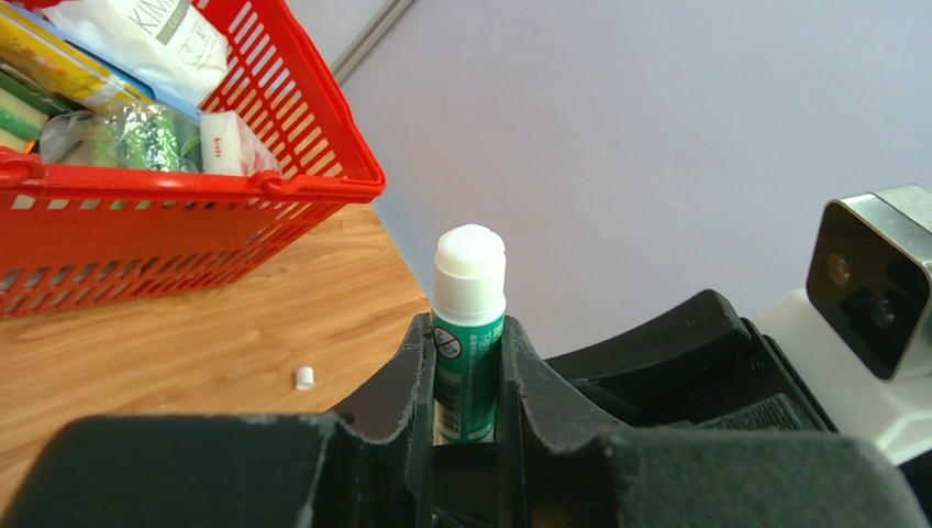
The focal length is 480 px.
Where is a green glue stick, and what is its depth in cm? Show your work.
Location: (467, 305)
Edge pixels: (433, 333), (500, 333)
Apparent size = 500 - 433 = 67 px
Real size ≈ 1.7 cm
Distance = focal length * real size / apparent size = 480 * 1.7 / 67 = 12.2 cm
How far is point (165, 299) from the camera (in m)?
0.49
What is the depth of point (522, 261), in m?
0.84
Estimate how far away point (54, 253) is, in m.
0.32
